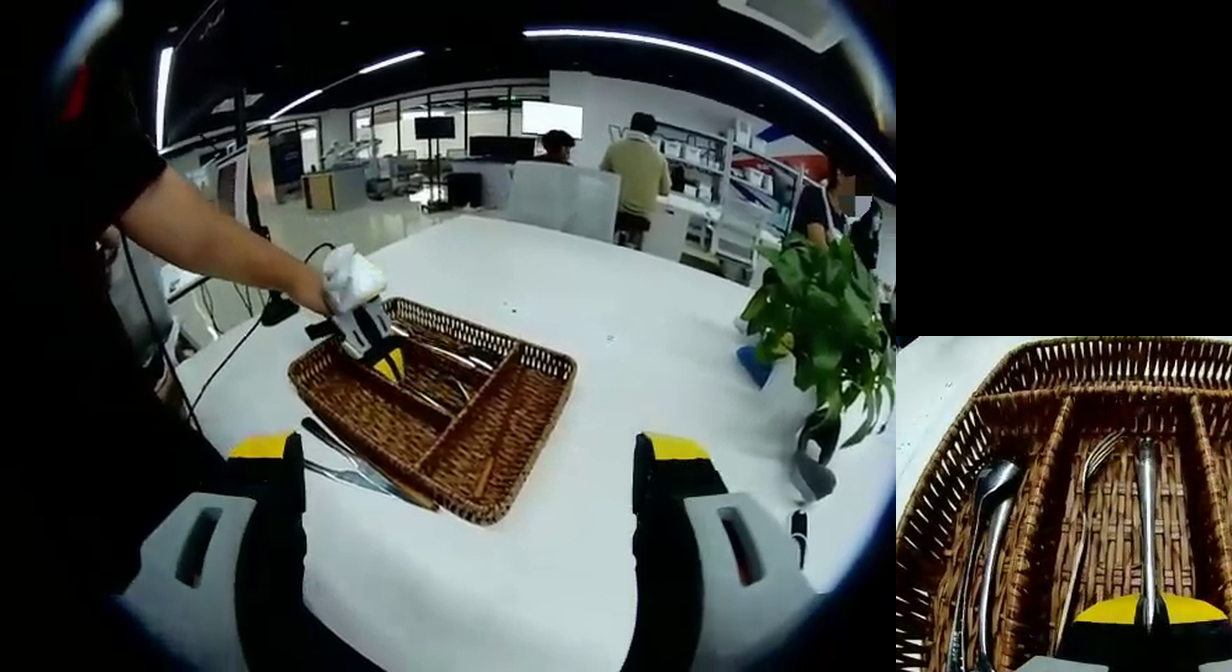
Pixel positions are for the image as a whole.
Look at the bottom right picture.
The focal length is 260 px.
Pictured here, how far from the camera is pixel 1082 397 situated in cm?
16.4

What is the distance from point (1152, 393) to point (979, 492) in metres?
0.13

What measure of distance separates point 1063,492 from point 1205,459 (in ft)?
0.29

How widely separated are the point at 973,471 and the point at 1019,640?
0.13 meters

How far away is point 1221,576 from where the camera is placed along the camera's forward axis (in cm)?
8.5

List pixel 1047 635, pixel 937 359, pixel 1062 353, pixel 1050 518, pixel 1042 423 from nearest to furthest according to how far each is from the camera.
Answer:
pixel 1047 635, pixel 1050 518, pixel 1042 423, pixel 1062 353, pixel 937 359

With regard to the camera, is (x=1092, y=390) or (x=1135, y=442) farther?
(x=1135, y=442)

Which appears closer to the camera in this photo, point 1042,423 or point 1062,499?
point 1062,499

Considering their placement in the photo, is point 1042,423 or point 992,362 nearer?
point 1042,423

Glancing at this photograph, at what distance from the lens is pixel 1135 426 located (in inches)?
6.87

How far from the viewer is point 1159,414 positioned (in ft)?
0.53

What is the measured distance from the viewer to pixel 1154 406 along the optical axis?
157 mm

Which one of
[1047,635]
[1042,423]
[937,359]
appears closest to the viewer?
[1047,635]

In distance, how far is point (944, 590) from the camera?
5.93 inches

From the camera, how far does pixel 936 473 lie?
157 mm

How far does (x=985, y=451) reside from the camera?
0.20 metres

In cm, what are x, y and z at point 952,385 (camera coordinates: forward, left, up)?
(32.9, 17.5, 16.1)

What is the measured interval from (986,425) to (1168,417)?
0.14 m

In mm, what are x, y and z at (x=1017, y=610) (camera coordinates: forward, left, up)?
(99, 21, -43)

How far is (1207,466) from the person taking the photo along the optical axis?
0.11 metres

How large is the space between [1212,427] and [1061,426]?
4.25 inches

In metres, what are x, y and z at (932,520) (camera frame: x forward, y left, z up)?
(0.156, 0.088, -0.012)

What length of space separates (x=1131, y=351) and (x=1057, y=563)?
200mm
